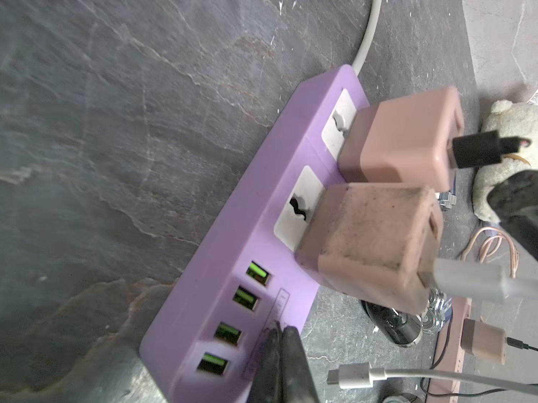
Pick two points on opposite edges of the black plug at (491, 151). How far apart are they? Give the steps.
True size ~ 1.2 cm
Edges: (487, 131), (494, 164)
Apparent size = sqrt((494 - 487)**2 + (164 - 131)**2) = 34 px
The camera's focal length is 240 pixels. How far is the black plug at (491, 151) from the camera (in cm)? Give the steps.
Distance = focal length * true size / apparent size = 240 * 1.2 / 34 = 8.5 cm
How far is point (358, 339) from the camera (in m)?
0.202
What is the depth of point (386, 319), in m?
0.189
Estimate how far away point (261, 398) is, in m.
0.065
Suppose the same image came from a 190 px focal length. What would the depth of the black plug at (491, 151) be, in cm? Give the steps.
Distance = focal length * true size / apparent size = 190 * 1.2 / 34 = 6.7 cm
